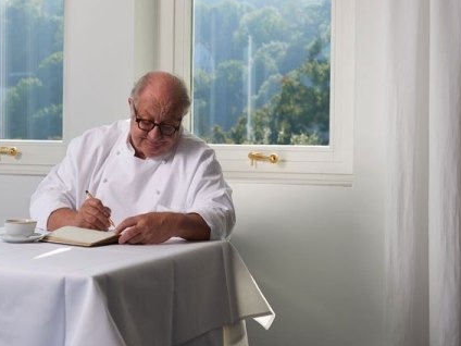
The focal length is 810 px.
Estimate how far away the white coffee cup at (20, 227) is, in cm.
244.2
